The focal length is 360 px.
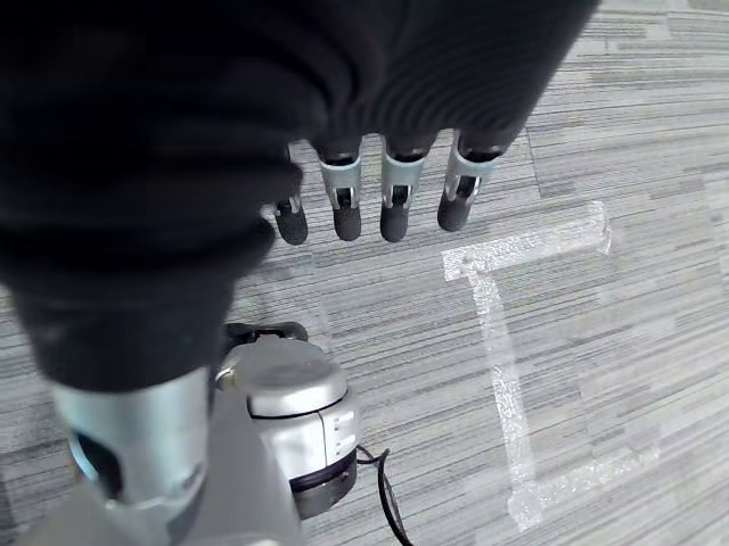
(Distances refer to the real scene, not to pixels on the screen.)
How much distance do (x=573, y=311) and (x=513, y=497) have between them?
367 mm

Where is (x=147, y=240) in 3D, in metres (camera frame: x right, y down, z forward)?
(-0.043, -0.011, 0.079)

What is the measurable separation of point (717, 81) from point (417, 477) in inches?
42.32

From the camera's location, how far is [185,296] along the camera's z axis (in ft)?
0.29

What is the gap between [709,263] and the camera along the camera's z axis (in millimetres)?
782

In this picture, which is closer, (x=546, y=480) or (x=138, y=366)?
(x=138, y=366)

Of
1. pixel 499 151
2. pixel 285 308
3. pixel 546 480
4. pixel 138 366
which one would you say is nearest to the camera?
pixel 138 366

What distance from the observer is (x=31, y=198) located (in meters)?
0.07

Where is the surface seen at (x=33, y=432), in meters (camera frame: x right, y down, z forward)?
(-0.417, 0.191, 0.477)

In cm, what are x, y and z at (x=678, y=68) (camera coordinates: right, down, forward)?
(71.5, -47.7, 75.7)

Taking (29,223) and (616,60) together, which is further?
(616,60)

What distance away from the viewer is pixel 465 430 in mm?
637

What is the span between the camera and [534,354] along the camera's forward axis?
680 mm

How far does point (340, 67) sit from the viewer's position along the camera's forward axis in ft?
0.20

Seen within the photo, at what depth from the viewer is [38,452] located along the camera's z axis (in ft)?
1.57

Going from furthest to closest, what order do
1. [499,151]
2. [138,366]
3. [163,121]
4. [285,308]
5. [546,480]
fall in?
[546,480] > [285,308] > [499,151] > [138,366] > [163,121]

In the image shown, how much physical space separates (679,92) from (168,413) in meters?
1.11

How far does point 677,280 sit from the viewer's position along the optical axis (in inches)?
30.00

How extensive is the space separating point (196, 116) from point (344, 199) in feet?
0.34

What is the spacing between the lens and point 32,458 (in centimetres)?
47.7

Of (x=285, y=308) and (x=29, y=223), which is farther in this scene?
(x=285, y=308)

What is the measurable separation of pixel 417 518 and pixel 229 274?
26.17 inches

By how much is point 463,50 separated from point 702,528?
120.3cm
